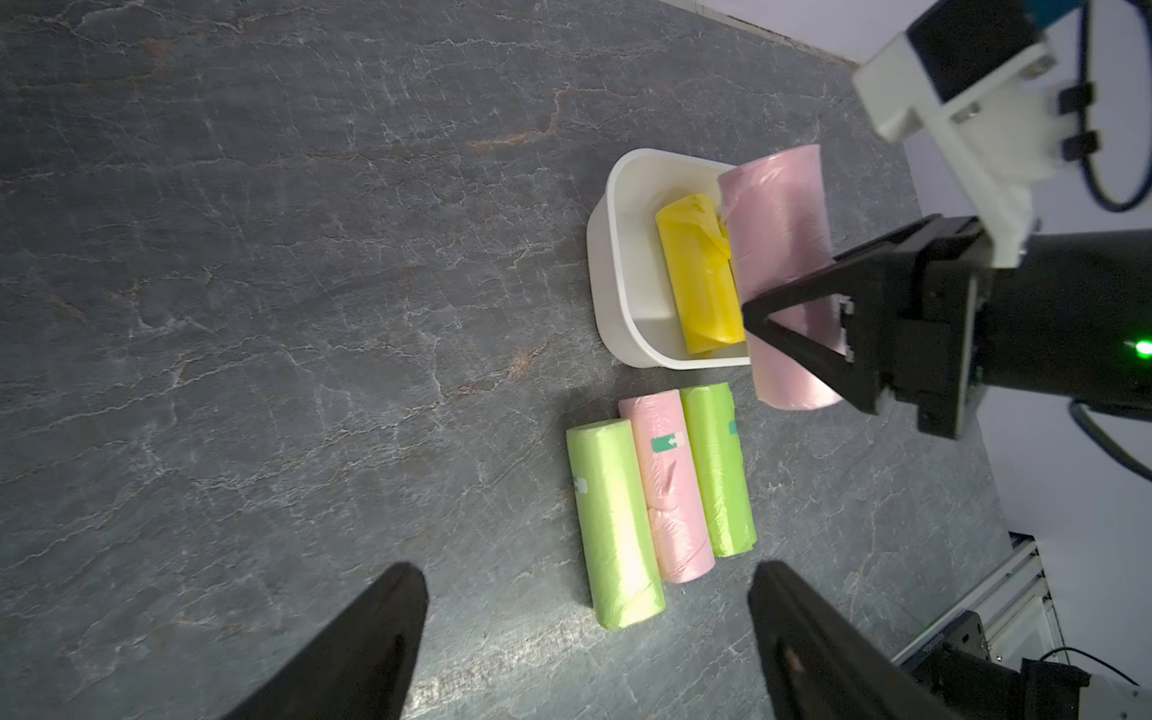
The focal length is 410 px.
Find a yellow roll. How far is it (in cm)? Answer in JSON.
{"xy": [693, 238], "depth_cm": 35.2}
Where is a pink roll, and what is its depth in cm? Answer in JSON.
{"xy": [686, 558], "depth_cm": 29.3}
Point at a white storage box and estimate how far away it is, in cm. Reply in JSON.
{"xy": [654, 178], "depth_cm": 34.5}
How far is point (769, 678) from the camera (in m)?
0.082
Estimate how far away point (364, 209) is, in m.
0.281
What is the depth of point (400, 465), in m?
0.264
